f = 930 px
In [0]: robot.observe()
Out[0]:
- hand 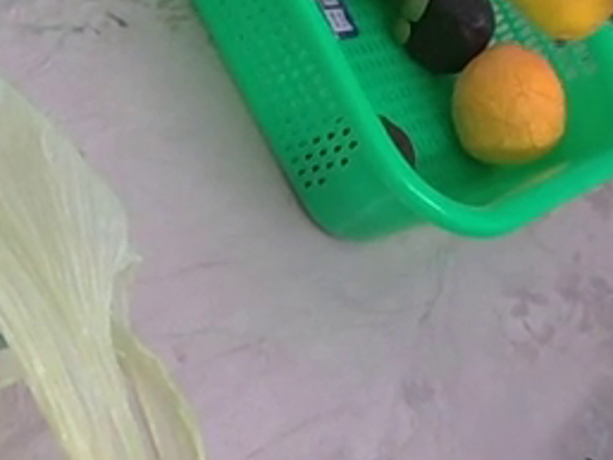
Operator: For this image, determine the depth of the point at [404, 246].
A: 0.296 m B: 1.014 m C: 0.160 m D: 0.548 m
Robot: D
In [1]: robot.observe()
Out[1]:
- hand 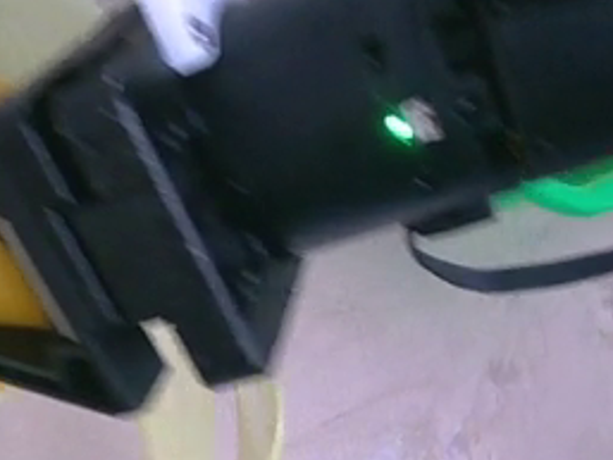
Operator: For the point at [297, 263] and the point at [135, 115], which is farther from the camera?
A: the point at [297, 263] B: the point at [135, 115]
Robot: A
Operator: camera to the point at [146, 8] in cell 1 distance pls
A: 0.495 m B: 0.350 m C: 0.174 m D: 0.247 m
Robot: C
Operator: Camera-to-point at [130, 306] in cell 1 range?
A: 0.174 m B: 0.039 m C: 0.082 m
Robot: A
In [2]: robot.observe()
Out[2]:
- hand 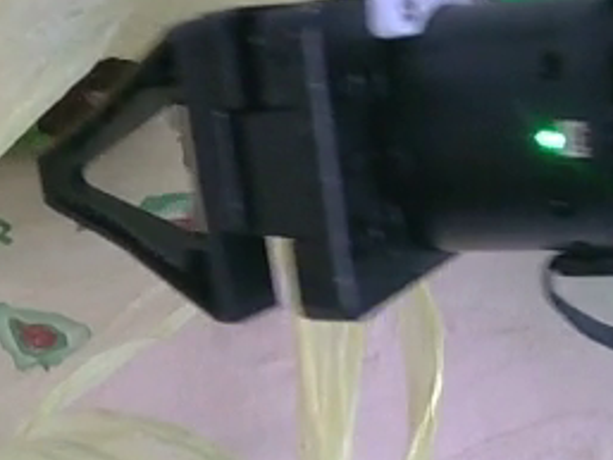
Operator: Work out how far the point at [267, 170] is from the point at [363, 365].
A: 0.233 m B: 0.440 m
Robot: A
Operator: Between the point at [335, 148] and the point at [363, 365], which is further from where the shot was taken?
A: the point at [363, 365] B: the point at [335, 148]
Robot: A
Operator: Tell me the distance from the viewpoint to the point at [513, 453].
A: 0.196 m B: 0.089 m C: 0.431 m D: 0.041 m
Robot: C
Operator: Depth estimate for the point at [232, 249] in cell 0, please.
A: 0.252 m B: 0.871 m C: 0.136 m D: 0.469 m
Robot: D
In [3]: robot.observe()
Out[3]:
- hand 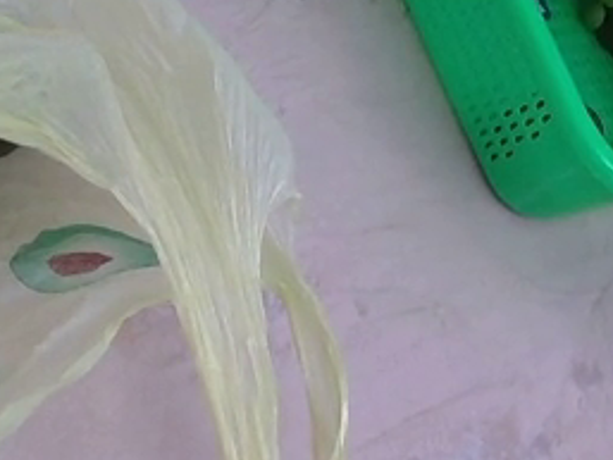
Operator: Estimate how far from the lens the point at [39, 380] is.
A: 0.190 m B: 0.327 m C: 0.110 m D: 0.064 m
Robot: B
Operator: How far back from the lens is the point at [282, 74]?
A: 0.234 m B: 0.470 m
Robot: B
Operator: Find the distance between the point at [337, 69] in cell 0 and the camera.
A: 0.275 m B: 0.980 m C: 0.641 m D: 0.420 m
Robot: D
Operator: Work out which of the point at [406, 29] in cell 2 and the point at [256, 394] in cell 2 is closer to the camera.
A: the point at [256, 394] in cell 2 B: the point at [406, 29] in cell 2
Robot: B
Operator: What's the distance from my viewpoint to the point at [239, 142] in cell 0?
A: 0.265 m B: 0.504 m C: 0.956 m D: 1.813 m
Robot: B
